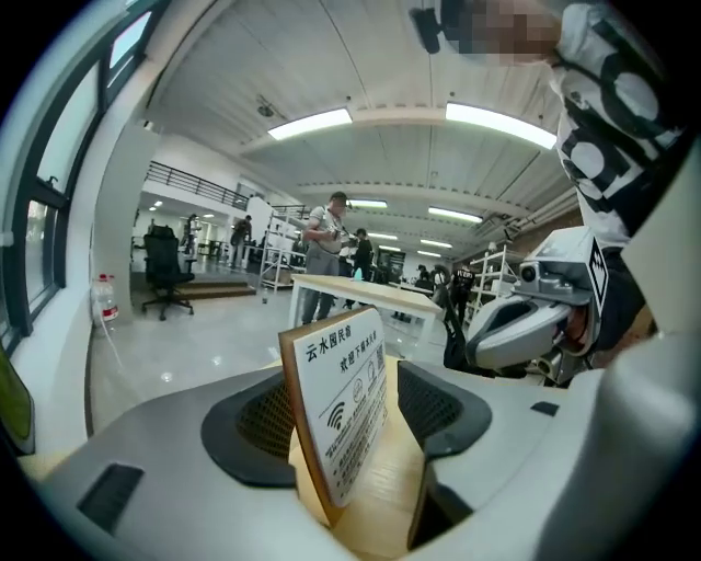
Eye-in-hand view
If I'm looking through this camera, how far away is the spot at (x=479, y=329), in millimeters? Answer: 118 millimeters
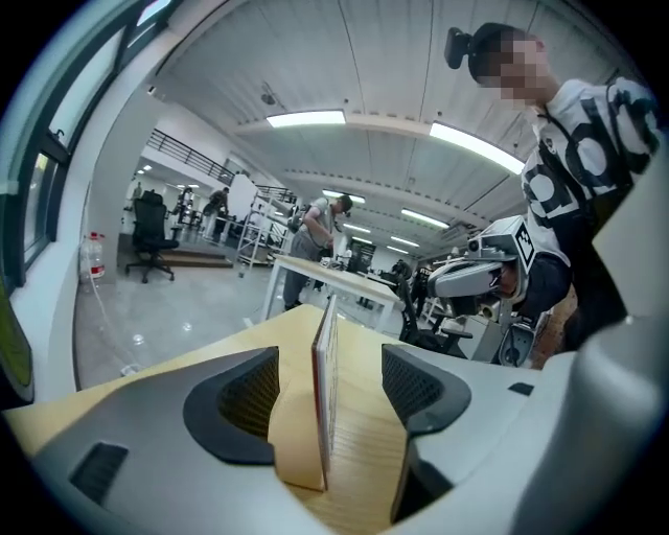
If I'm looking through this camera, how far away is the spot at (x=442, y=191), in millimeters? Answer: 2648 millimeters
